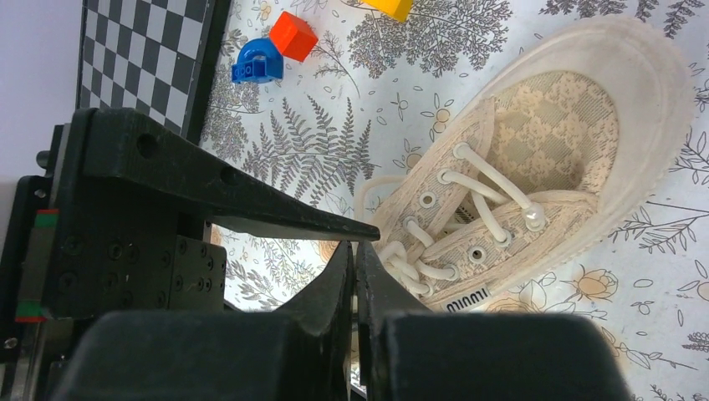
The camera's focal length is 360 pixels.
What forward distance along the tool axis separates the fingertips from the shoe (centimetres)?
5.3 cm.
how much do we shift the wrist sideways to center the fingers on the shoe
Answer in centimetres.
9.8 cm to the right.
